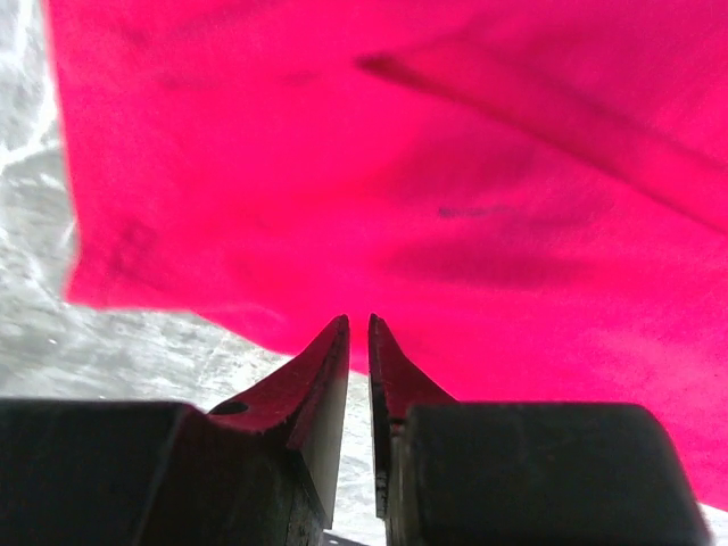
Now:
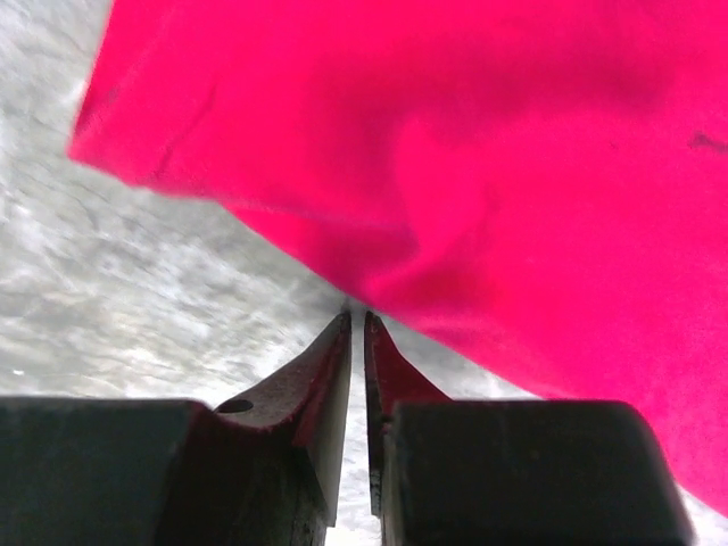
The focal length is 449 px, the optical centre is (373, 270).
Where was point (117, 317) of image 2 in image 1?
[139, 359]
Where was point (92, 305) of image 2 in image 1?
[122, 353]
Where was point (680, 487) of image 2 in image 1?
on the gripper
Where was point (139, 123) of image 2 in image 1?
[98, 250]
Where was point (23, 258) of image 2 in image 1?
[77, 331]
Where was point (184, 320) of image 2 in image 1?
[176, 357]
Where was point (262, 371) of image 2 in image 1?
[238, 386]
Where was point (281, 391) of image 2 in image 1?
on the gripper
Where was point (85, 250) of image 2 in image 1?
[105, 322]
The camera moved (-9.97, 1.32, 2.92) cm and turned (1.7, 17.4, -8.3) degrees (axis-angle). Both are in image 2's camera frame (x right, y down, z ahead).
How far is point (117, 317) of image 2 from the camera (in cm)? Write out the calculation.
In image 1: (139, 359)
Lens distortion: small
Corrected for the turn = (139, 359) rotated by (-1.7, -17.4, 8.3) degrees = (-93, 342)
Shift in x = -93 − 117 = -210 px
Pixels from centre = -93 − 373 = -466 px
Depth = (focal length × move right − pixels from centre × move ahead) ÷ shift = (449 × (-9.97) − (-466) × 2.92) ÷ (-210) = (-4476.53 − (-1360.72)) ÷ (-210) = -3115.81 ÷ (-210) = 14.8 cm
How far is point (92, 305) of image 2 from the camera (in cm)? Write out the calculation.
In image 1: (122, 353)
Lens distortion: small
Corrected for the turn = (122, 353) rotated by (-1.7, -17.4, 8.3) degrees = (-119, 332)
Shift in x = -119 − 92 = -211 px
Pixels from centre = -119 − 373 = -492 px
Depth = (focal length × move right − pixels from centre × move ahead) ÷ shift = (449 × (-9.97) − (-492) × 2.92) ÷ (-211) = (-4476.53 − (-1436.64)) ÷ (-211) = -3039.89 ÷ (-211) = 14.4 cm
